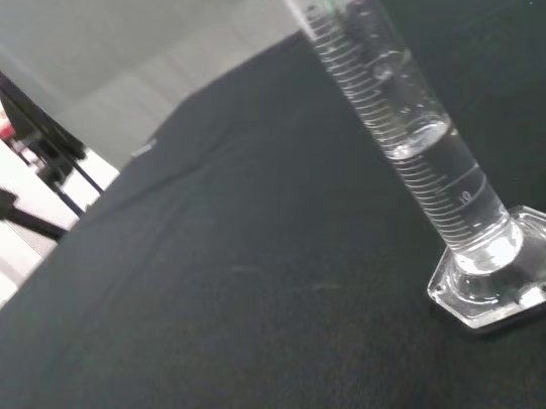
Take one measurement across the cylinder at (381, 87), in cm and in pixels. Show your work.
True size: about 2.6 cm
Edges: (353, 106), (417, 65)
Size in the image = sqrt((417 - 353)^2 + (106 - 65)^2) = 76 px
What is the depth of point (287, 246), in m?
0.38
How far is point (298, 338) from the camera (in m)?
0.30
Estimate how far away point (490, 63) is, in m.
0.41
